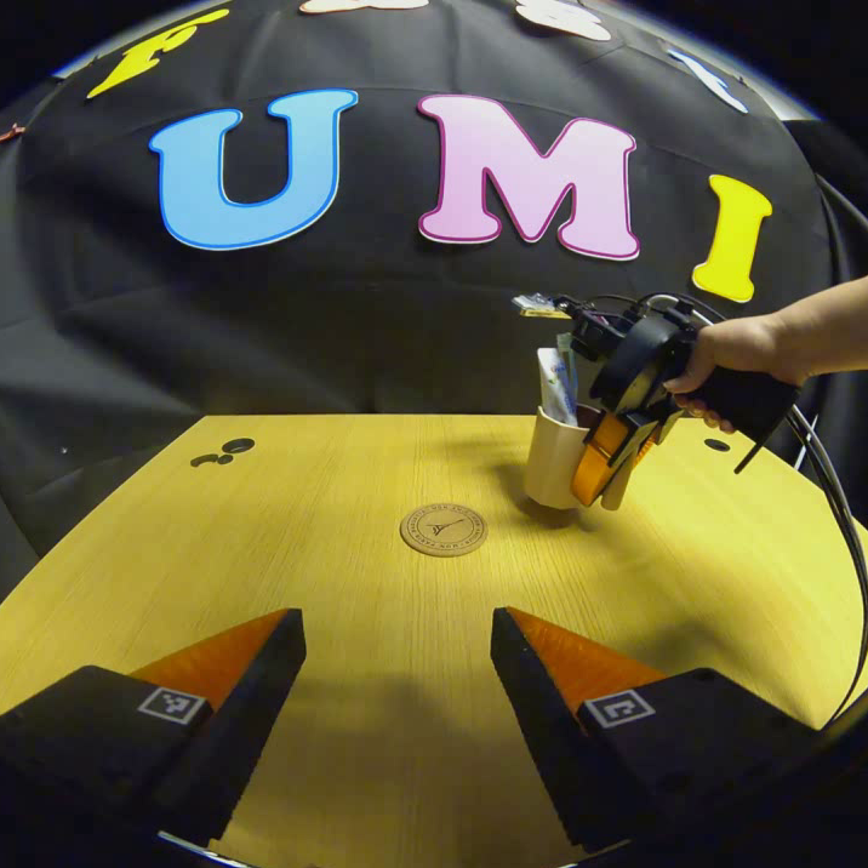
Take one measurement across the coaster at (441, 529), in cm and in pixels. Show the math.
Actual size ≈ 8.6 cm
Edge pixels: (400, 533), (487, 527)
Size in pixels = √((487 - 400)² + (533 - 527)²) = 87 px
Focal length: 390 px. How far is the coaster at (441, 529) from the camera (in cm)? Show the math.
Depth = focal length · actual size / size in pixels = 390 · 8.6 / 87 = 38.6 cm
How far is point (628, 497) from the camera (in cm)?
40.2
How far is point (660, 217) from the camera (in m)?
0.44
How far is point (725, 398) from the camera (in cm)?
22.1
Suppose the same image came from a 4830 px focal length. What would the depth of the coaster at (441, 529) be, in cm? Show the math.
Depth = focal length · actual size / size in pixels = 4830 · 8.6 / 87 = 477.4 cm
